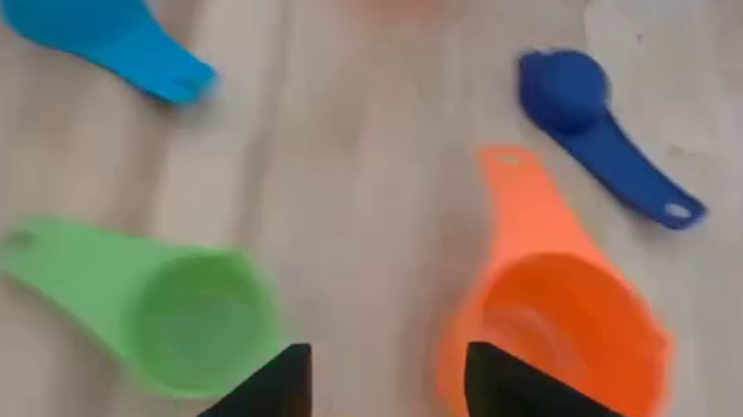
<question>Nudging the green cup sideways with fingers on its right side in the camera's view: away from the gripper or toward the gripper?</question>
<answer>away from the gripper</answer>
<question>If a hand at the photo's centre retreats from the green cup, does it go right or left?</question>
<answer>right</answer>
